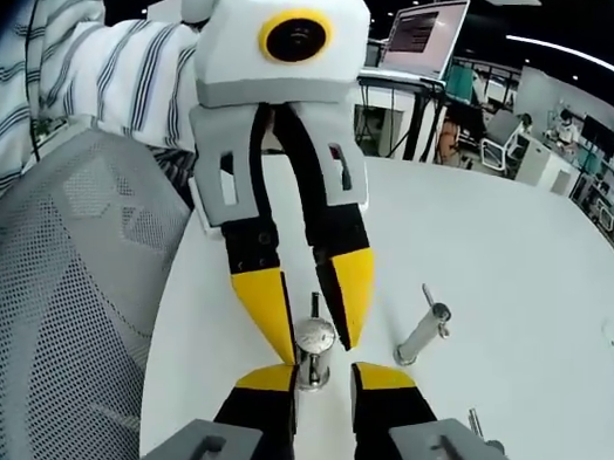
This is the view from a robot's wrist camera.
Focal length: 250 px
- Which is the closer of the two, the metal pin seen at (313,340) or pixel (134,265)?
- the metal pin seen at (313,340)
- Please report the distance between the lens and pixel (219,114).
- approximately 4.1 inches
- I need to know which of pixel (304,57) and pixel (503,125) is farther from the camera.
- pixel (503,125)
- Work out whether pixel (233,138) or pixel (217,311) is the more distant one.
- pixel (217,311)
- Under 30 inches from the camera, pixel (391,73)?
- yes
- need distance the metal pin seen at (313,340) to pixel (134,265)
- approximately 7.9 inches
